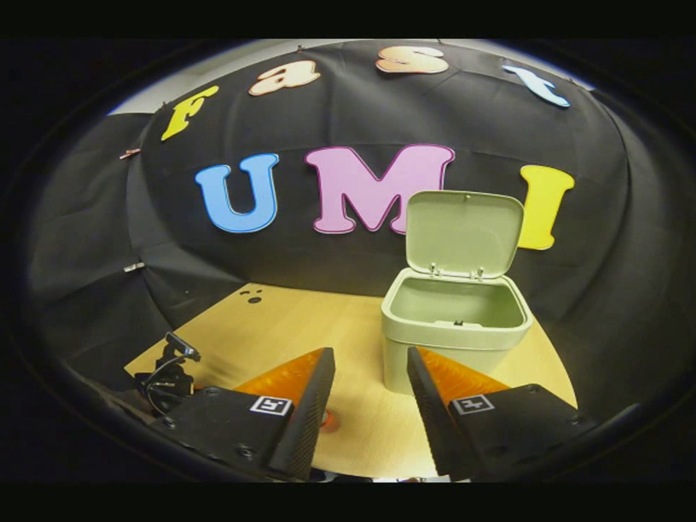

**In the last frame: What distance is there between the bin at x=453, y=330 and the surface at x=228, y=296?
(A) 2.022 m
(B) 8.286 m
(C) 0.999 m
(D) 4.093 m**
C

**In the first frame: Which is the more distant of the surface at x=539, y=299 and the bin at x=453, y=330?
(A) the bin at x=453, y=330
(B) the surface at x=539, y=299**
B

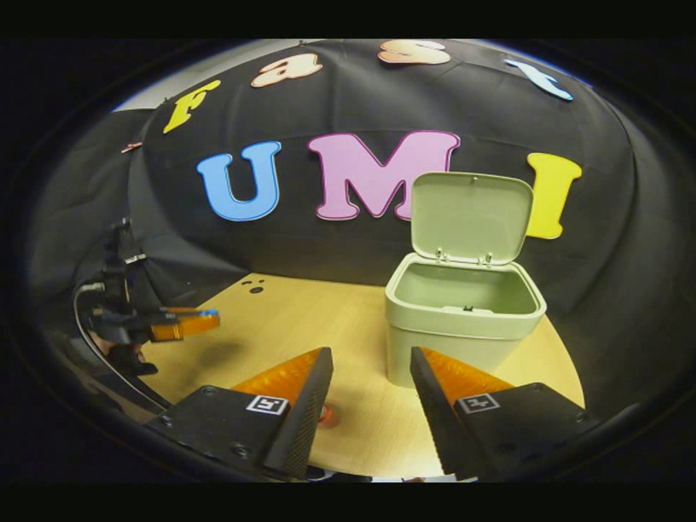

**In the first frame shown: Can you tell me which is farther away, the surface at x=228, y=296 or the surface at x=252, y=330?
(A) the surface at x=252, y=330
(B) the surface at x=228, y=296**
B

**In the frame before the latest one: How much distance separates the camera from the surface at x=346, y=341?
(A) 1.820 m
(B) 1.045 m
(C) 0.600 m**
C

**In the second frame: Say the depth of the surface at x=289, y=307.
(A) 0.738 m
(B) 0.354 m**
A

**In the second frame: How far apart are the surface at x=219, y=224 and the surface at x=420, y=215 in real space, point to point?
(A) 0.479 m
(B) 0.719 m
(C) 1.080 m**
B

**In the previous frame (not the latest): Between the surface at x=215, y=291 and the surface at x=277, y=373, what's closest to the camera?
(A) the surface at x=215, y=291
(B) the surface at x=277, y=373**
B

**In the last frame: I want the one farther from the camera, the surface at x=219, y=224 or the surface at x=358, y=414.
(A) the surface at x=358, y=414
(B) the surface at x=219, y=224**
B

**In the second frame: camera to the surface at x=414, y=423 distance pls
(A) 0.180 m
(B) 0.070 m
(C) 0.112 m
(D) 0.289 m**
D

